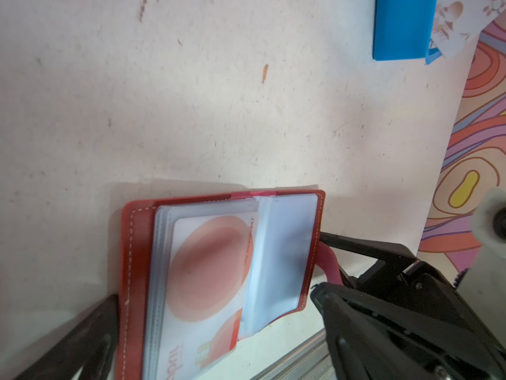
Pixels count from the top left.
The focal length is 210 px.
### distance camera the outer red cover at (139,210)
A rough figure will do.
roughly 3 inches

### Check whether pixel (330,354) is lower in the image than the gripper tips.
yes

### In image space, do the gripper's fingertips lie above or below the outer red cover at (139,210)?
below

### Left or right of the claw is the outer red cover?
left

